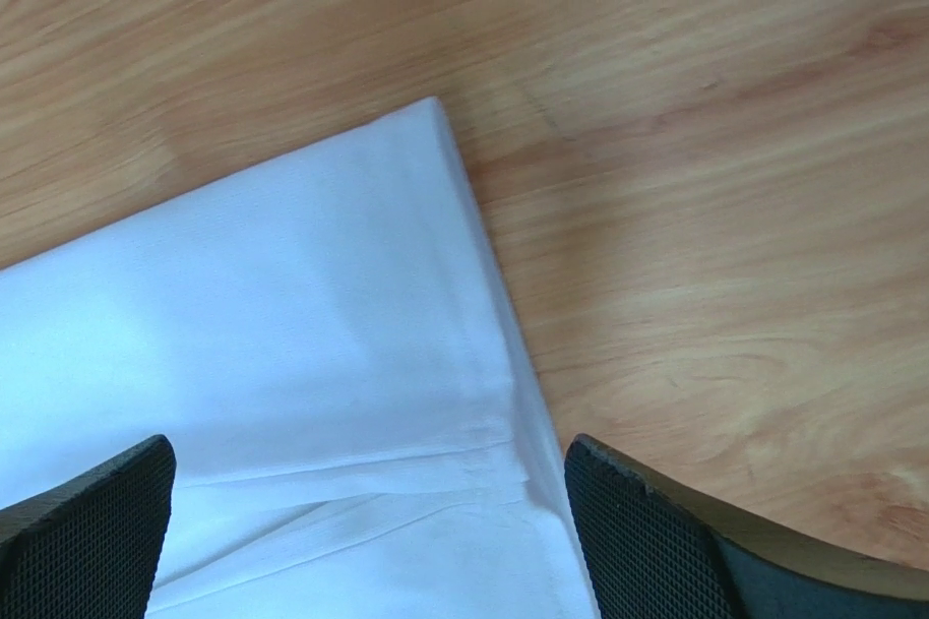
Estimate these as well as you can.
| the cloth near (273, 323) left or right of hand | left |
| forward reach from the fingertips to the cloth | 2.7 inches |
